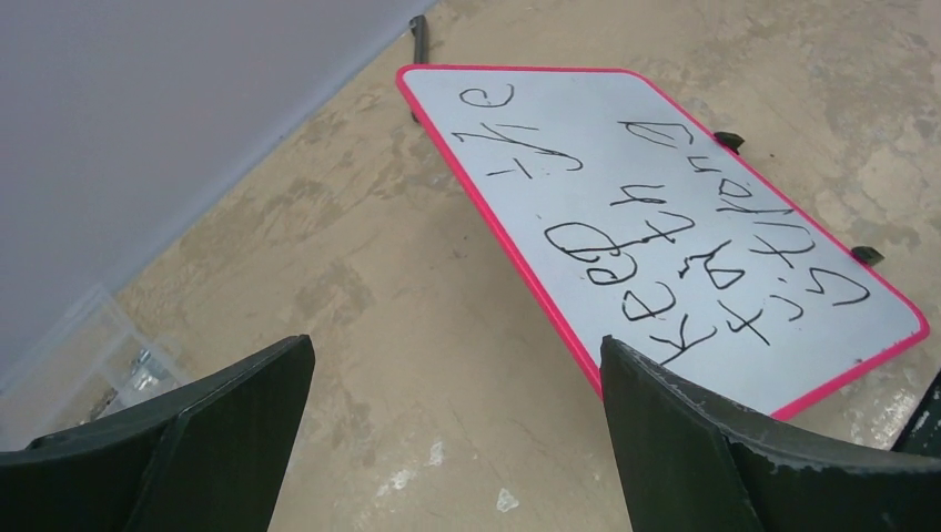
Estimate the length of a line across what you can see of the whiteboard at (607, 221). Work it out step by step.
Real size ≈ 35.8 cm
Edges: (422, 65), (817, 399)
Size in the image = √((817 − 422)² + (399 − 65)²) = 517 px
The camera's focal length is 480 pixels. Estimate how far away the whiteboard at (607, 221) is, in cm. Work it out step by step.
Depth = focal length × real size / size in the image = 480 × 35.8 / 517 = 33.2 cm
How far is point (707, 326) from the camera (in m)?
0.270
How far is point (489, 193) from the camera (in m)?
0.301
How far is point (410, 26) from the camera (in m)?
0.664
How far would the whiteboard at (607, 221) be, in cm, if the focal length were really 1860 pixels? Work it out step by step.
Depth = focal length × real size / size in the image = 1860 × 35.8 / 517 = 128.8 cm
